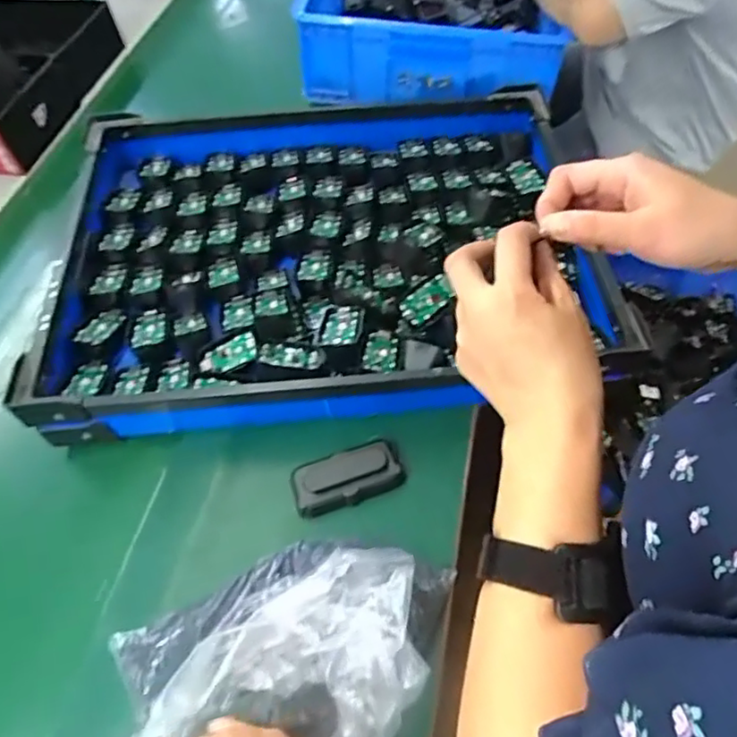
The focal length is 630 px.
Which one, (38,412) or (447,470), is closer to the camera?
(38,412)

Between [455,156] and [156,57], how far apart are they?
2.196 feet

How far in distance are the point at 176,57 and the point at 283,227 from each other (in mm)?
638

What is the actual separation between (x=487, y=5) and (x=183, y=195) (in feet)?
1.944

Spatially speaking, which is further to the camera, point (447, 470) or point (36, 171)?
point (36, 171)

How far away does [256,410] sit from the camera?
25.09 inches

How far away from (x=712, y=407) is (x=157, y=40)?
120.1cm

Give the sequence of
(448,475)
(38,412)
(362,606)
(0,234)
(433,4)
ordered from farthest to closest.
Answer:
(433,4) → (0,234) → (448,475) → (38,412) → (362,606)

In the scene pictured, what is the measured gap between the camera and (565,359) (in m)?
0.329

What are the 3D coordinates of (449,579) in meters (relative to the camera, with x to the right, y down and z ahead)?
(0.073, 0.187, 0.576)

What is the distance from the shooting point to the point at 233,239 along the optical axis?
2.547ft

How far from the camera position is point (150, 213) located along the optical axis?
80.2 centimetres

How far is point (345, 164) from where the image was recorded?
0.828 meters

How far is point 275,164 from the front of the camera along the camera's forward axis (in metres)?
0.835

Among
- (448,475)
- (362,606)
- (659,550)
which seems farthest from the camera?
(448,475)

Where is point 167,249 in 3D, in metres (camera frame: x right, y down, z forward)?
(-0.248, -0.149, 0.772)

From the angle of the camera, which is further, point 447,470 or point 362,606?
point 447,470

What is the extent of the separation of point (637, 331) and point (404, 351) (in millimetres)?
231

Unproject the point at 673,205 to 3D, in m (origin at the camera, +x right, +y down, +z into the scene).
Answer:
(0.168, -0.090, 0.337)

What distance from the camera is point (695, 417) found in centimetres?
26.1

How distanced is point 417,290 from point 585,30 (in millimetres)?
451

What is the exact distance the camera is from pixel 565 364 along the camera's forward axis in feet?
1.076

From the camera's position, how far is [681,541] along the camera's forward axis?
8.78 inches
